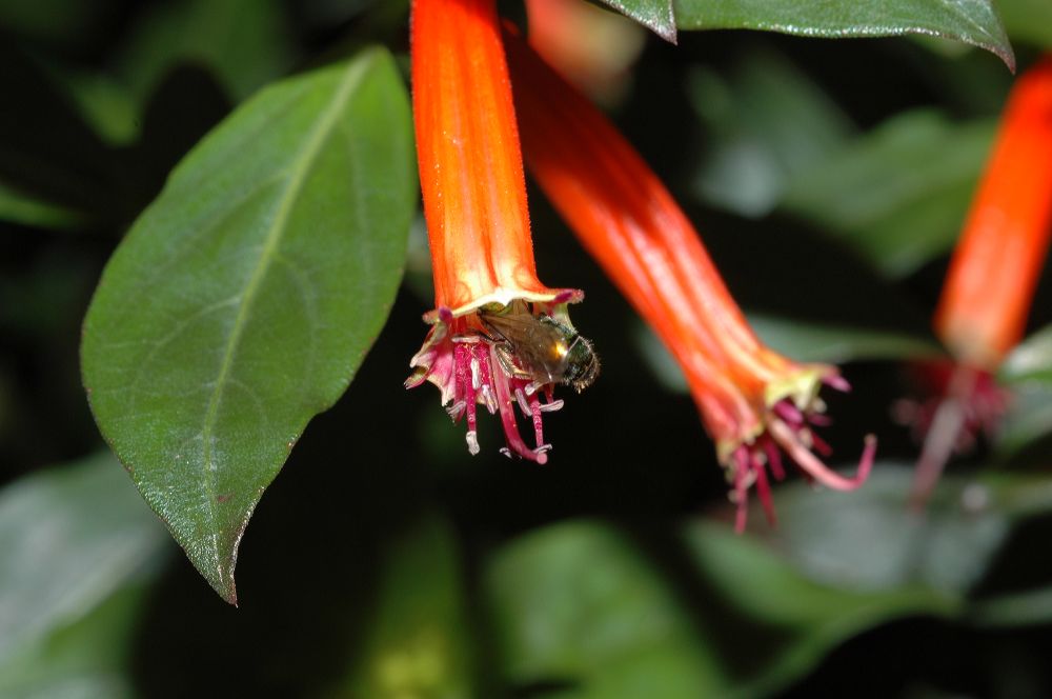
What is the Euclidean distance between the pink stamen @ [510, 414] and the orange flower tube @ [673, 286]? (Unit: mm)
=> 12
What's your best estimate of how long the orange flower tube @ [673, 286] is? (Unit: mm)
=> 33
